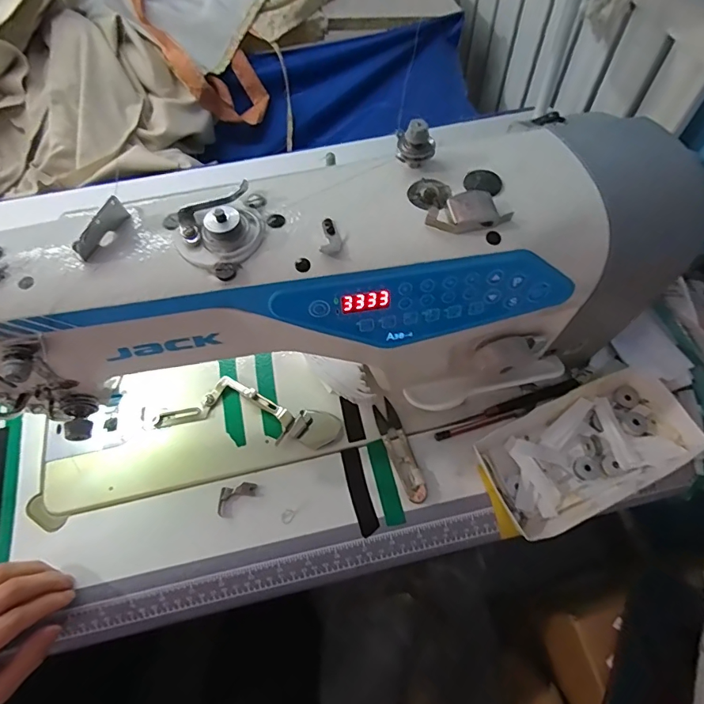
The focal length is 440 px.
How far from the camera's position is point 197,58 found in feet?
2.274

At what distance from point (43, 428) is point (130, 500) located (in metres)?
0.122

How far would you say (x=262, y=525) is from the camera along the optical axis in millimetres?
399

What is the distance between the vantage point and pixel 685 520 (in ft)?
2.497

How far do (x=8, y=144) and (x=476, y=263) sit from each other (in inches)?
29.22

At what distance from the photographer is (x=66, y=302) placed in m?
0.252

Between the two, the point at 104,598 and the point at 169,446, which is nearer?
the point at 104,598

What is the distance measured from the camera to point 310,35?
2.427 feet

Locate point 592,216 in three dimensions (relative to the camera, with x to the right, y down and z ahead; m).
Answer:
(0.148, -0.084, 0.273)

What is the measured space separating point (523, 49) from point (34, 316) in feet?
2.880

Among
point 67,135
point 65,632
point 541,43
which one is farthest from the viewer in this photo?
point 541,43

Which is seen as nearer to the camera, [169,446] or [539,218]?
[539,218]

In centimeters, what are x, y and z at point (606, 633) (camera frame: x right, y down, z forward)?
(28.8, 31.9, 50.2)

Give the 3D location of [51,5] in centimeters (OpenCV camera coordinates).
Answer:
(-42.1, -48.4, 62.1)

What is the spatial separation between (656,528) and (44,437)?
3.117 feet

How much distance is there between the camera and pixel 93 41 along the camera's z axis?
2.098 feet

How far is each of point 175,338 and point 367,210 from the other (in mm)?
146

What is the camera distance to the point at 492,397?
1.497 ft

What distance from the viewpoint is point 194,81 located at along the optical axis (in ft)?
2.214

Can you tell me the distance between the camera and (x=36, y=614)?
343 mm

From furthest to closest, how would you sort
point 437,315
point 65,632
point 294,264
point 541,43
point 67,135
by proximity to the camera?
point 541,43, point 67,135, point 65,632, point 437,315, point 294,264

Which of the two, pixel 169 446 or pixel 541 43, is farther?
pixel 541 43

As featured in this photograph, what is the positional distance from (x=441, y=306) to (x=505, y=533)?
25.2 centimetres
